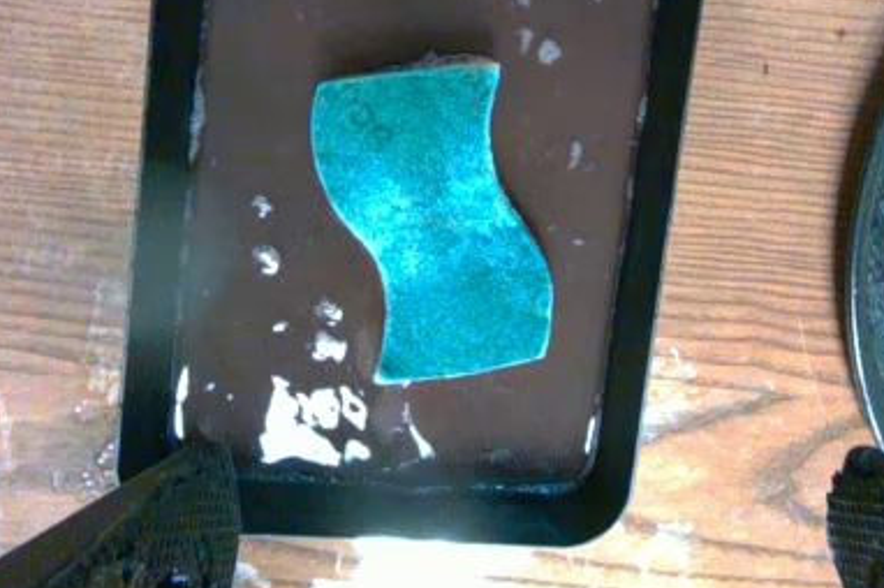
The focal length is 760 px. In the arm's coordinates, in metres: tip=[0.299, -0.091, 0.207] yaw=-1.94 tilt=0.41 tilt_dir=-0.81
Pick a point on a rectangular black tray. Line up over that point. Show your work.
Rectangular black tray: pixel (160, 149)
Where the gripper would land: (438, 262)
Offset right in the image ≈ -0.098 m
Offset up in the image ≈ 0.042 m
Image right, in the arm's axes = (cos(yaw), sin(yaw)) = (cos(-1.94), sin(-1.94)) = (-0.361, -0.933)
Image up, in the arm's axes = (-sin(yaw), cos(yaw)) = (0.933, -0.361)
Move = offset right · image right + offset up · image up = -0.098 · (-0.361, -0.933) + 0.042 · (0.933, -0.361) = (0.075, 0.076) m
New position = tip + move = (0.299, -0.091) + (0.075, 0.076) = (0.374, -0.015) m
Length of the move = √(0.075² + 0.076²) = 0.107 m
Lined up before the move (within 0.02 m)? 0.107 ≥ 0.02, so no
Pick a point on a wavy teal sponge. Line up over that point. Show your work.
Wavy teal sponge: pixel (433, 218)
Where the gripper would land: (438, 262)
Offset right in the image ≈ -0.002 m
Offset up in the image ≈ 0.016 m
Image right, in the arm's axes = (cos(yaw), sin(yaw)) = (cos(-1.94), sin(-1.94)) = (-0.361, -0.933)
Image up, in the arm's axes = (-sin(yaw), cos(yaw)) = (0.933, -0.361)
Move = offset right · image right + offset up · image up = -0.002 · (-0.361, -0.933) + 0.016 · (0.933, -0.361) = (0.016, -0.004) m
New position = tip + move = (0.299, -0.091) + (0.016, -0.004) = (0.315, -0.095) m
Length of the move = √(0.016² + (-0.004)²) = 0.016 m
Lined up before the move (within 0.02 m)? 0.016 < 0.02, so yes
